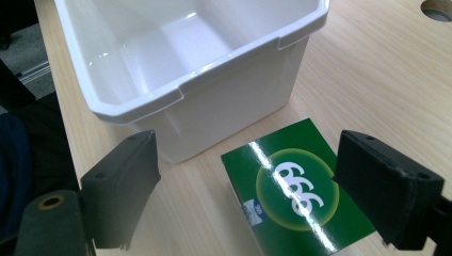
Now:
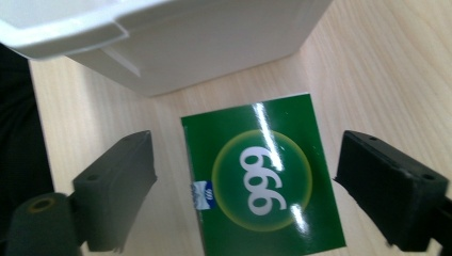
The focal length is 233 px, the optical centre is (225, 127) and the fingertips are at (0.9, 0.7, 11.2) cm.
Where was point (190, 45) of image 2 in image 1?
[217, 104]
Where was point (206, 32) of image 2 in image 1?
[228, 92]
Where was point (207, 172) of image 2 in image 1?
[252, 191]
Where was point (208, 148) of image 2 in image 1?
[248, 172]
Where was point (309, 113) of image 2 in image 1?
[315, 131]
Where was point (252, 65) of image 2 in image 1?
[256, 120]
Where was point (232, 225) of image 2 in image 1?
[284, 230]
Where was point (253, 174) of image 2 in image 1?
[289, 183]
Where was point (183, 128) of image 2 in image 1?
[223, 164]
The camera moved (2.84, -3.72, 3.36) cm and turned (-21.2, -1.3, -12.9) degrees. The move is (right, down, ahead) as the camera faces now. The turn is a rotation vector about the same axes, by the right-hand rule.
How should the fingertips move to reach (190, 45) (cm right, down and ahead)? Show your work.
Match in image 1: (217, 104)
Lens distortion: small
With the camera's turn undone = (217, 104) rotated by (21.2, 1.3, 12.9) degrees = (238, 9)
Parallax in x = 238 - 190 = 48 px
Pixels from centre = 238 - 225 = 13 px
Depth = (focal length · move right - pixels from centre · move ahead) / parallax = (233 · 2.84 - 13 · 3.36) / 48 = (661.72 - 43.68) / 48 = 618.04 / 48 = 12.9 cm
Right of the camera = (x - centre x) · depth / focal length = (190 - 225) · 12.9 / 233 = -1.9 cm
Down from the camera = (y - centre y) · depth / focal length = (45 - 127) · 12.9 / 233 = -4.5 cm
Offset = (right, down, depth) - fingertips = (-1.9, -4.5, 12.9) - (0.9, 0.7, 11.2) = (-2.8, -5.2, 1.7) cm
Would closing now pinch that exact spot? no
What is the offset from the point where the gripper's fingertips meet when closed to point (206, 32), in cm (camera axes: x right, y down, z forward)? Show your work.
Match in image 1: (228, 92)
Lens distortion: small
With the camera's turn undone = (228, 92) rotated by (21.2, 1.3, 12.9) degrees = (254, -3)
Parallax in x = 254 - 206 = 48 px
Pixels from centre = 254 - 225 = 29 px
Depth = (focal length · move right - pixels from centre · move ahead) / parallax = (233 · 2.84 - 29 · 3.36) / 48 = (661.72 - 97.44) / 48 = 564.28 / 48 = 11.8 cm
Right of the camera = (x - centre x) · depth / focal length = (206 - 225) · 11.8 / 233 = -1.0 cm
Down from the camera = (y - centre y) · depth / focal length = (32 - 127) · 11.8 / 233 = -4.8 cm
Offset = (right, down, depth) - fingertips = (-1.0, -4.8, 11.8) - (0.9, 0.7, 11.2) = (-1.9, -5.5, 0.6) cm
Would closing now pinch that exact spot? no
